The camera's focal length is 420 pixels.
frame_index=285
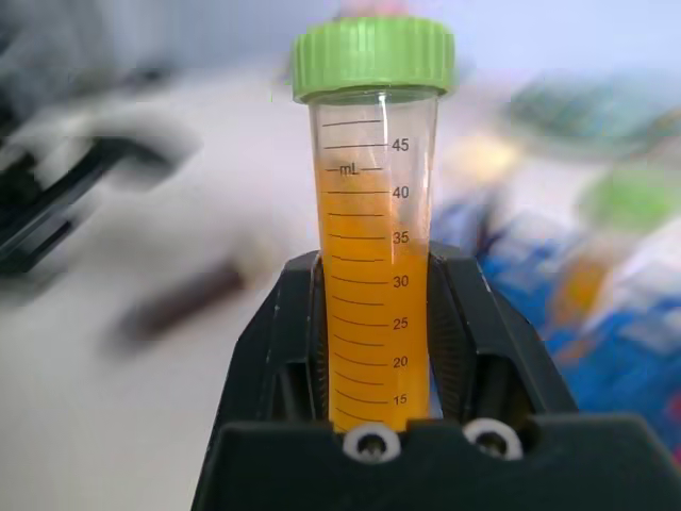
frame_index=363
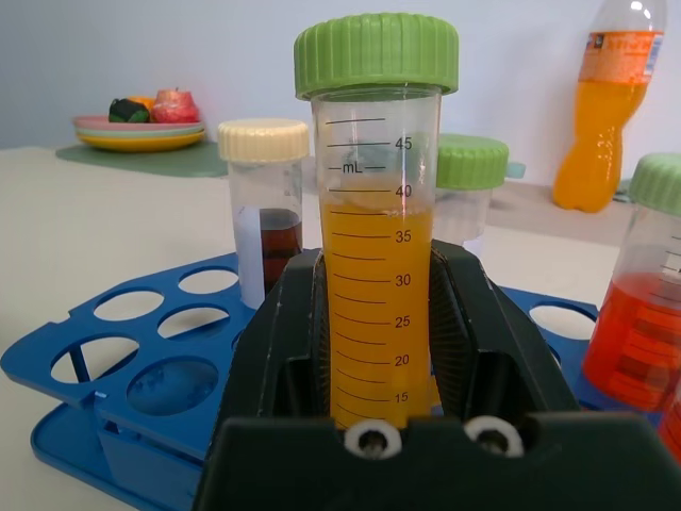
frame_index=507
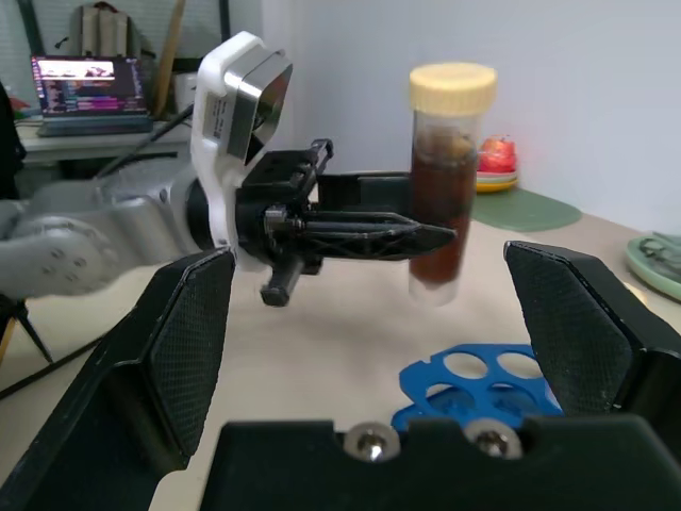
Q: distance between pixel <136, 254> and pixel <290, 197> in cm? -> 10
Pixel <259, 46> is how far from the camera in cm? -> 20
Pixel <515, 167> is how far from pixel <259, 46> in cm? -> 73
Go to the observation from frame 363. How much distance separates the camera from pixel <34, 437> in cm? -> 16
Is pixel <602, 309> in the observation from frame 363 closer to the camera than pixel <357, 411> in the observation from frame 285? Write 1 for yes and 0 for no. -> 0
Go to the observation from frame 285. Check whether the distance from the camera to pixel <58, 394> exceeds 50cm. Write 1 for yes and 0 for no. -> 0
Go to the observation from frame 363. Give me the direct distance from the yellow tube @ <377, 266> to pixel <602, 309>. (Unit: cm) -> 11
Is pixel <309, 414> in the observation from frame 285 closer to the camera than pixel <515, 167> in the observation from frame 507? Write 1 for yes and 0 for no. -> 1
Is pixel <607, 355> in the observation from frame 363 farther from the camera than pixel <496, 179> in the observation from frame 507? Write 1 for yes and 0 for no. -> 0
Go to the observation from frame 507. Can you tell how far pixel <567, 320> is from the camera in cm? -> 8
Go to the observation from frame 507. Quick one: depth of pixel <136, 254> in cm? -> 25
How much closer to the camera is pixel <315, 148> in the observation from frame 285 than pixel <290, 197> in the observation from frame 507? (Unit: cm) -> 12
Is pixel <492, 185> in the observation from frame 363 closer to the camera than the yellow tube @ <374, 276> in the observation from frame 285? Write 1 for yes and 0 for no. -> 0
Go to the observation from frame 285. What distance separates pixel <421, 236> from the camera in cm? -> 9
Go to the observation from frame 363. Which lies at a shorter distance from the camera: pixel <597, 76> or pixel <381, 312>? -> pixel <381, 312>
